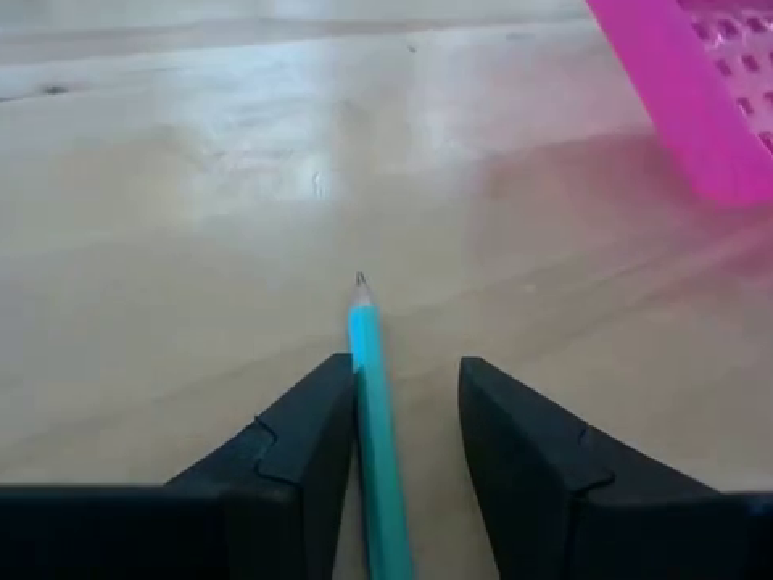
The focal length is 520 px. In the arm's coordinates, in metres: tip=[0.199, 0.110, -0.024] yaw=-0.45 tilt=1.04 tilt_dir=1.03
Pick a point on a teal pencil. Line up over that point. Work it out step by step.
Teal pencil: pixel (374, 405)
Spot straight below the gripper: (409, 384)
Error right in the image ~ -0.010 m
Error up in the image ~ -0.013 m
Image right, in the arm's axes = (cos(yaw), sin(yaw)) = (cos(-0.45), sin(-0.45)) = (0.900, -0.435)
Image up, in the arm's axes = (-sin(yaw), cos(yaw)) = (0.435, 0.900)
Move = error right * image right + error up * image up = -0.010 * (0.900, -0.435) + (-0.013) * (0.435, 0.900) = (-0.015, -0.007) m
New position = tip + move = (0.199, 0.110) + (-0.015, -0.007) = (0.184, 0.103) m
Distance to move = sqrt((-0.015)**2 + (-0.007)**2) = 0.017 m
Lined up already (within 0.02 m)? 0.017 < 0.02, so yes
